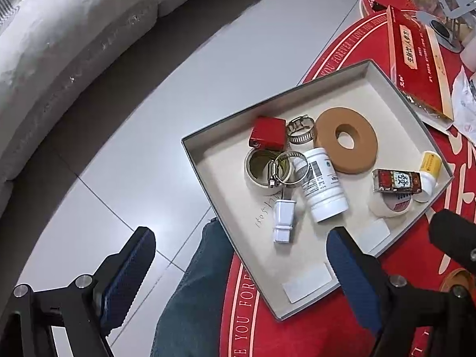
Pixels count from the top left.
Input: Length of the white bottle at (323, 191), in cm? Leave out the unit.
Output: 6.8
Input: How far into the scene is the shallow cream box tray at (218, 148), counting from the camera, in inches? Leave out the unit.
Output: 11.2
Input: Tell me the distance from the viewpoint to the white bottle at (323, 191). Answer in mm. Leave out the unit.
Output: 225
